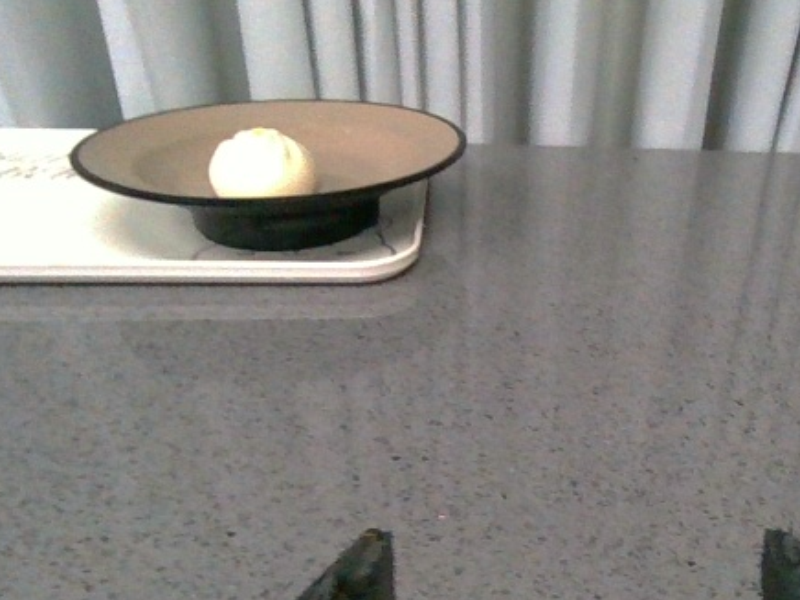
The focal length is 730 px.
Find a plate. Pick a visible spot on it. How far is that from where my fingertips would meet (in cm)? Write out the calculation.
Where the fingertips would meet: at (564, 552), depth ≈ 10.0 cm
Plate: at (373, 149), depth ≈ 49.5 cm
Forward = object depth − fingertip depth = 49.5 − 10.0 = 39.5 cm
Right of the fingertips ≈ -9.9 cm
Down from the fingertips ≈ -18.5 cm
Distance = √(forward² + right² + down²) = √(39.5² + (-9.9)² + (-18.5)²) = 44.7 cm
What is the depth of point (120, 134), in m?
0.445
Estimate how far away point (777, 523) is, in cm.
24.3
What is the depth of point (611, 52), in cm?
63.4
